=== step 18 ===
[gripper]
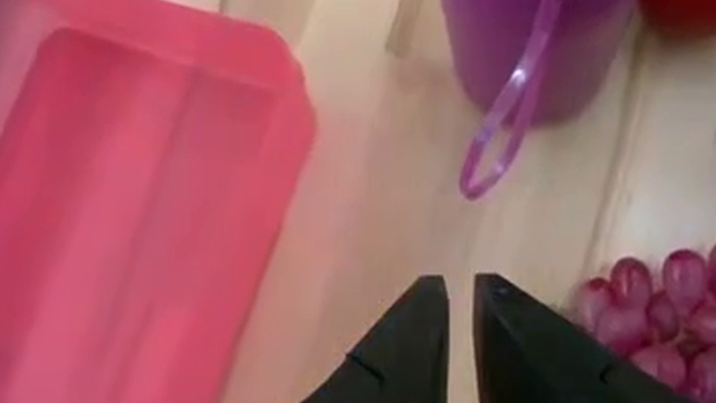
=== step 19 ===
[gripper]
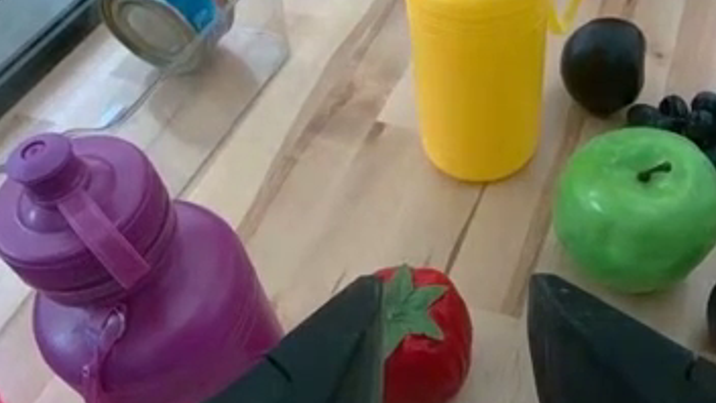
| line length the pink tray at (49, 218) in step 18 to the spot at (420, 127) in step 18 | 7.8 inches |
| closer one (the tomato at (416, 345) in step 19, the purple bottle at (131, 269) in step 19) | the purple bottle |
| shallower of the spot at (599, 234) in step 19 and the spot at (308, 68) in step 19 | the spot at (599, 234) in step 19 |
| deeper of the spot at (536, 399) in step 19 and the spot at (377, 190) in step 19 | the spot at (377, 190) in step 19 |
